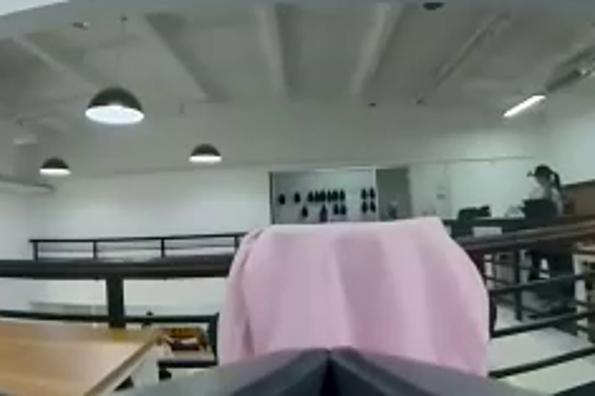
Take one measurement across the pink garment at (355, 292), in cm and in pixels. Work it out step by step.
Real size ≈ 40.7 cm
Edge pixels: (224, 286), (486, 299)
Apparent size = sqrt((486 - 224)^2 + (299 - 286)^2) = 262 px
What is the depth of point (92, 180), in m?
5.90
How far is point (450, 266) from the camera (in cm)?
53.7
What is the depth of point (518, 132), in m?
6.47
